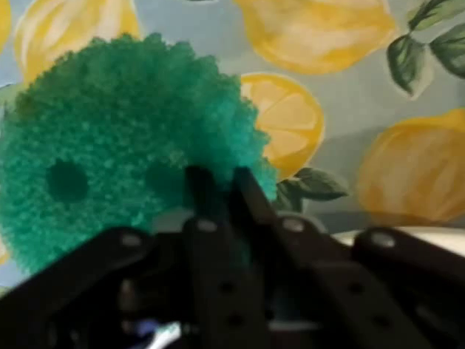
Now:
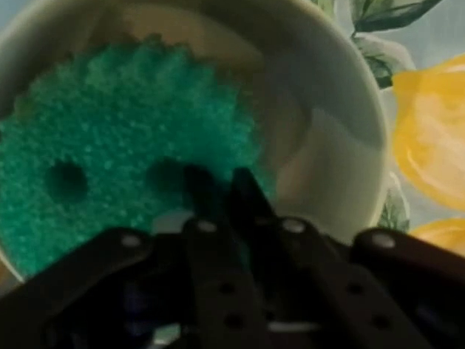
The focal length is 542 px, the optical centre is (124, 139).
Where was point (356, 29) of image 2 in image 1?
out of view
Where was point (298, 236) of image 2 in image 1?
on the gripper
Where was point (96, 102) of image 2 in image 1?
moved
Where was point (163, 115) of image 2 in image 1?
moved
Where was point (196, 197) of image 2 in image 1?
on the gripper
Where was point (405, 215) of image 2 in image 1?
out of view
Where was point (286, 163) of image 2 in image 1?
out of view
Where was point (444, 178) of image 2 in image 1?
out of view
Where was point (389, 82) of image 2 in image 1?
out of view
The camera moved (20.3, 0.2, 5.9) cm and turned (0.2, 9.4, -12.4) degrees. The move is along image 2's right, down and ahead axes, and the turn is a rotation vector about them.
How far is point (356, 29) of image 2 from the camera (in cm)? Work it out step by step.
Same point in image 1: out of view, so can't triangulate
Depth by eye ≈ 22.8 cm
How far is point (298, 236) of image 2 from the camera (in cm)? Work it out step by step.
Same point in image 1: it moves with the camera, so can't triangulate
Depth by eye ≈ 12.2 cm
